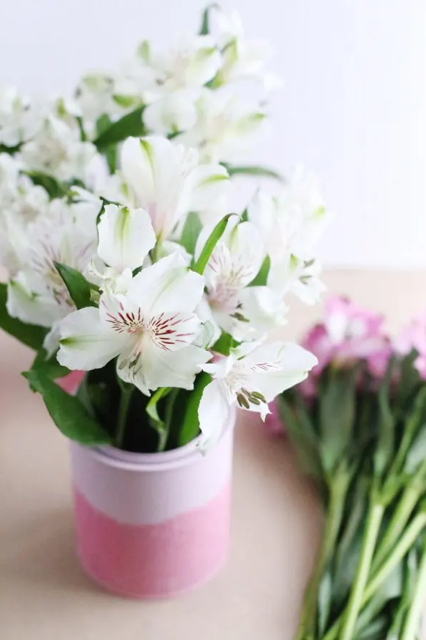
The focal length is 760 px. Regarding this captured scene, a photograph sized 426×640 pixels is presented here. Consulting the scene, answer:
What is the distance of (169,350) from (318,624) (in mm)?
279

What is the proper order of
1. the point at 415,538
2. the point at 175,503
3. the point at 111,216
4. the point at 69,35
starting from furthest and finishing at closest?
the point at 69,35
the point at 415,538
the point at 175,503
the point at 111,216

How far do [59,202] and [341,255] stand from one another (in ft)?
1.91

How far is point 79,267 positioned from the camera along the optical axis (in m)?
0.41

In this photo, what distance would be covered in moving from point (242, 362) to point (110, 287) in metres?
0.08

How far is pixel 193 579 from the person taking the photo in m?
0.55

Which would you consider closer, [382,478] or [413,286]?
[382,478]

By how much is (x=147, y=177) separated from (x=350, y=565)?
1.08 ft

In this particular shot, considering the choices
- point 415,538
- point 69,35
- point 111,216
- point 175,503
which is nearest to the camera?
point 111,216

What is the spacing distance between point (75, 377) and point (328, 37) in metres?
0.44

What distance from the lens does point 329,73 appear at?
0.83m

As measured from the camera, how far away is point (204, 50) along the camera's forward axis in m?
0.50

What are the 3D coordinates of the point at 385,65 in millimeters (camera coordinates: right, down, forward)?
(184, -271, 811)

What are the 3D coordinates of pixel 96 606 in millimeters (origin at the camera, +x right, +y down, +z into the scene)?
(-84, 205, 544)

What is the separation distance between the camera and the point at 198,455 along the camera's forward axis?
0.46 metres

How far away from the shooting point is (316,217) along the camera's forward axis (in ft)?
1.41

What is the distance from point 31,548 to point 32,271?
0.85 feet

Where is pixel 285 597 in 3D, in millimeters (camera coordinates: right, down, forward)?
(53, 203, 557)

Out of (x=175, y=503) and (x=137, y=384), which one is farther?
(x=175, y=503)

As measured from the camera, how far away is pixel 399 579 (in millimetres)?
546

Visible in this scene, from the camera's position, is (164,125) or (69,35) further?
(69,35)

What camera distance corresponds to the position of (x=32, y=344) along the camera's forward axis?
1.58 ft

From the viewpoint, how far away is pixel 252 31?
0.81 m
